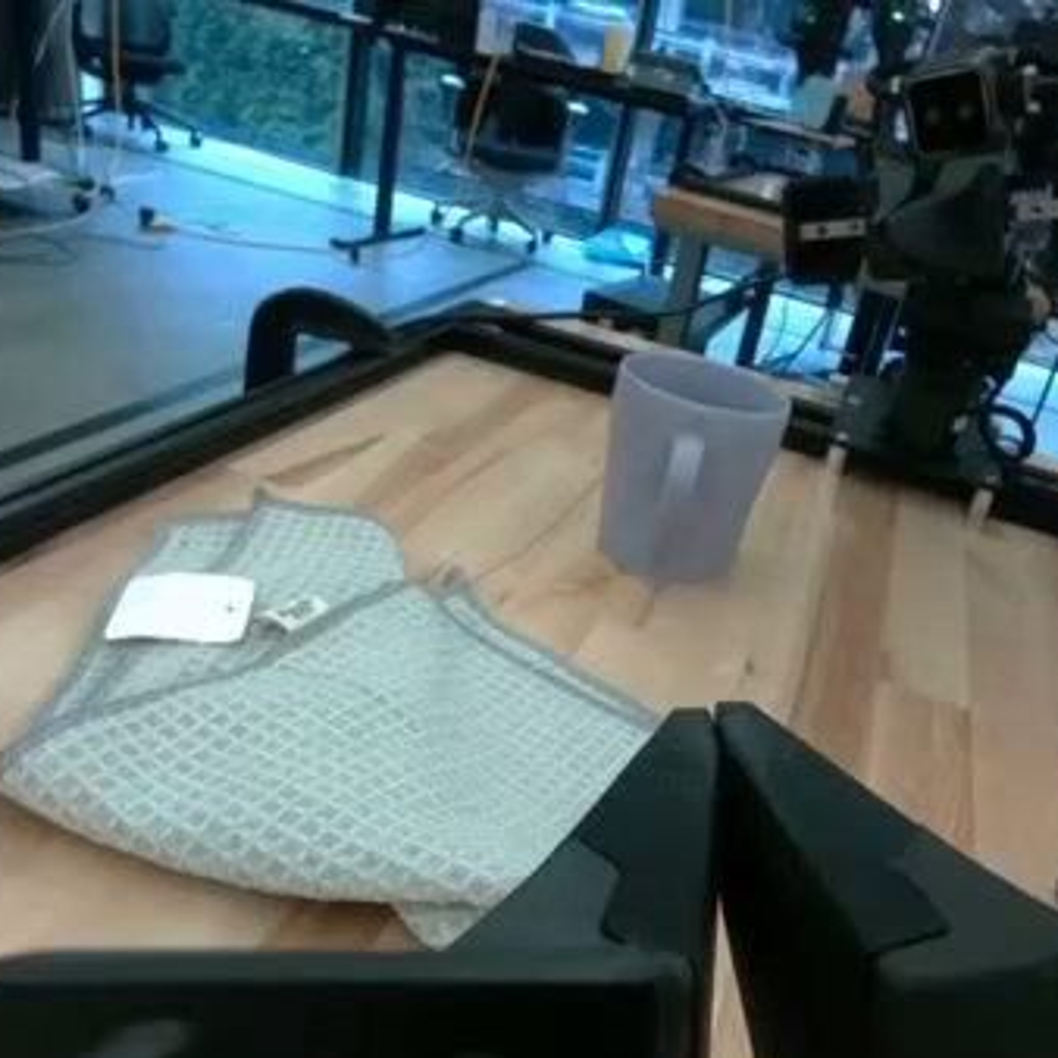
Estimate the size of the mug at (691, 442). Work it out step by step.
True size ≈ 11.4 cm
Edge pixels: (658, 577), (711, 365)
Size in pixels = √((711 − 658)² + (577 − 365)²) = 219 px
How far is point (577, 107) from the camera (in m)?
4.514
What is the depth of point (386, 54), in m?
4.570
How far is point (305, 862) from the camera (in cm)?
28.1
